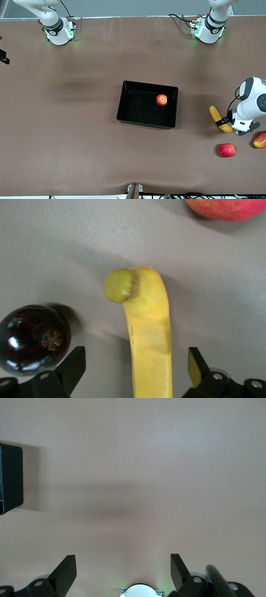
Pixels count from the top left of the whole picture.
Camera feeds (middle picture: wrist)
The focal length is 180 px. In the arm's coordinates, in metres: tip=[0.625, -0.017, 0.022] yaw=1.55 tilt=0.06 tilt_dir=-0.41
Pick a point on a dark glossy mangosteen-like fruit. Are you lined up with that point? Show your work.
Dark glossy mangosteen-like fruit: pixel (33, 339)
Going straight down, the gripper lands at: (136, 357)
Offset right in the picture ≈ -0.079 m
Offset up in the picture ≈ 0.028 m
Picture right, in the arm's axes = (cos(yaw), sin(yaw)) = (cos(1.55), sin(1.55)) = (0.021, 1.000)
Picture up, in the arm's axes = (-sin(yaw), cos(yaw)) = (-1.000, 0.021)
Move = offset right × picture right + offset up × picture up = -0.079 × (0.021, 1.000) + 0.028 × (-1.000, 0.021) = (-0.030, -0.078) m
New position = tip + move = (0.625, -0.017) + (-0.030, -0.078) = (0.595, -0.095) m
Distance to move = √((-0.030)² + (-0.078)²) = 0.084 m
Lined up (within 0.02 m)? 0.084 ≥ 0.02, so no
